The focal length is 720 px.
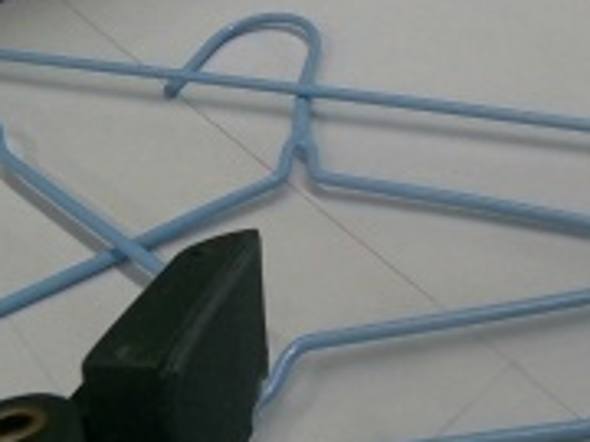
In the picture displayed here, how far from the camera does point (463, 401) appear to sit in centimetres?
17.8

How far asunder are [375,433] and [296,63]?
0.16m

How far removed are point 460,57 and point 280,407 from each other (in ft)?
0.51

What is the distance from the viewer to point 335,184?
235mm

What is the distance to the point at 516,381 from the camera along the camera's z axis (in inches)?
7.02

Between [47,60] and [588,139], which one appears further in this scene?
[47,60]

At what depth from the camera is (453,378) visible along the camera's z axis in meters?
0.18

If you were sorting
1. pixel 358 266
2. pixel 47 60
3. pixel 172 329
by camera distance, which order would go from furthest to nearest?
pixel 47 60 → pixel 358 266 → pixel 172 329

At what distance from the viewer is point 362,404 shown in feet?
0.60

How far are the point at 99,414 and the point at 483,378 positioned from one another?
0.13 m

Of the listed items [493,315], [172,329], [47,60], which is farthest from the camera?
[47,60]

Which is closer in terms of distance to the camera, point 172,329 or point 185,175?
point 172,329

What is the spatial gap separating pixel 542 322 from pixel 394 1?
169 mm

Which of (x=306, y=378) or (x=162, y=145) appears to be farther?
(x=162, y=145)

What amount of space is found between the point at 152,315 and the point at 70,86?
9.40 inches

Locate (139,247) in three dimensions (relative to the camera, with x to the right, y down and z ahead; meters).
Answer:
(-0.046, 0.008, 0.229)

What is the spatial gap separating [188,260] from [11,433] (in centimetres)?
3.0

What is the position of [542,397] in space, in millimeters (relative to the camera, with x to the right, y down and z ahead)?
(63, 46, 174)

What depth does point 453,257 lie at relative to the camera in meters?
0.21

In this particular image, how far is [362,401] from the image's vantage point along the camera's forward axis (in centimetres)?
18.4

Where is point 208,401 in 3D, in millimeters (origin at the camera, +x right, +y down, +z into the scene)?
(-9, 19, 78)

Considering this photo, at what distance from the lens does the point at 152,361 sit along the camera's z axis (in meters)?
0.07

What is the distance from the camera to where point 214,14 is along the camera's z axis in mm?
318
